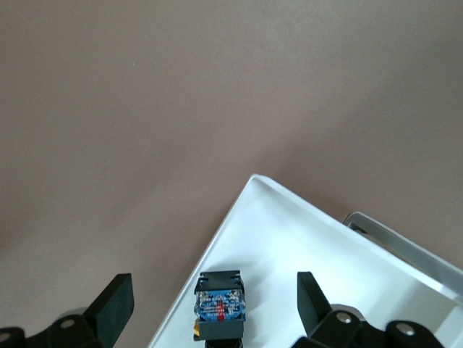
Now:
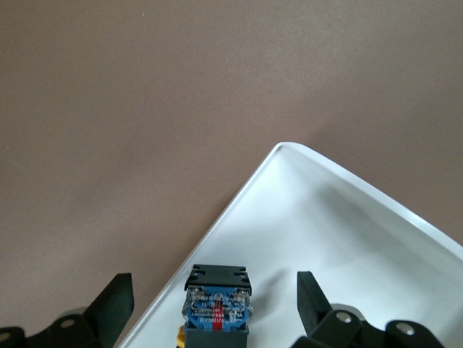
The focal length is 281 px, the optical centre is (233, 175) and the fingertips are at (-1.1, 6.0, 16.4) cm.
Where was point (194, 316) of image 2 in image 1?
[203, 313]
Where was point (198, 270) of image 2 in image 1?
[203, 277]
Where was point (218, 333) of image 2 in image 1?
[222, 323]
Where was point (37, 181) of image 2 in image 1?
[69, 212]
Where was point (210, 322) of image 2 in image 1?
[215, 316]
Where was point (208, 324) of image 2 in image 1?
[214, 317]
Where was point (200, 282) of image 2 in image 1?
[204, 288]
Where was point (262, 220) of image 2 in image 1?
[249, 233]
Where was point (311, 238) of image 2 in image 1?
[291, 243]
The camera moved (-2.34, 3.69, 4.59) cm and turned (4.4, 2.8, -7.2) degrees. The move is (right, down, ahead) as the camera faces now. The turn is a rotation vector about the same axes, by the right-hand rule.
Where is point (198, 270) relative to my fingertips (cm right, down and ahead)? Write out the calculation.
In image 1: (203, 277)
Lens distortion: small, but the parallax is too slight for a reliable depth
Depth by eye ≈ 17.1 cm
Right of the camera = (x - centre x) · depth / focal length = (198 - 233) · 17.1 / 281 = -2.1 cm
Down from the camera = (y - centre y) · depth / focal length = (270 - 175) · 17.1 / 281 = 5.8 cm
From the fingertips = (right, down, depth) - fingertips = (-2.1, 5.8, 17.1) - (-1.1, 6.0, 16.4) = (-1.0, -0.2, 0.7) cm
Is that point where the fingertips would close? maybe
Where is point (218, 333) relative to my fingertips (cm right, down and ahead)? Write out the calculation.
In image 1: (222, 323)
Lens distortion: small
Without the rotation = (222, 323) rotated by (-4.4, -2.8, 7.2) degrees = (187, 349)
Disparity in x = 187 - 218 = -31 px
Pixels from centre = 187 - 233 = -46 px
Depth = (focal length · move right - pixels from centre · move ahead) / disparity = (281 · (-2.34) - (-46) · 4.59) / (-31) = (-657.54 - (-211.14)) / (-31) = -446.4 / (-31) = 14.4 cm
Right of the camera = (x - centre x) · depth / focal length = (218 - 233) · 14.4 / 281 = -0.8 cm
Down from the camera = (y - centre y) · depth / focal length = (333 - 175) · 14.4 / 281 = 8.1 cm
From the fingertips = (right, down, depth) - fingertips = (-0.8, 8.1, 14.4) - (-1.1, 6.0, 16.4) = (0.3, 2.1, -2.0) cm
Is that point where the fingertips would close? no
